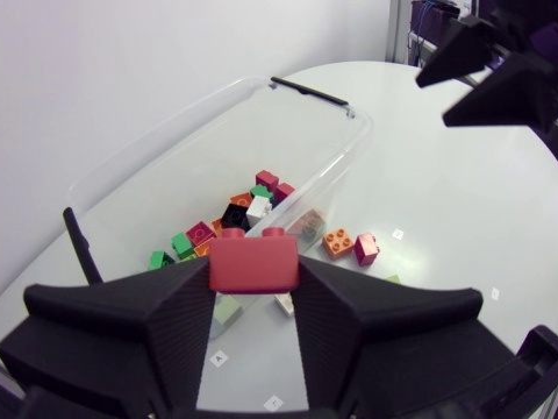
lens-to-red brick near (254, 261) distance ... 8.9 centimeters.
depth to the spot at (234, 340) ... 28.5 centimeters.
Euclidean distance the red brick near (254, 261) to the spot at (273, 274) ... 0.8 centimeters.
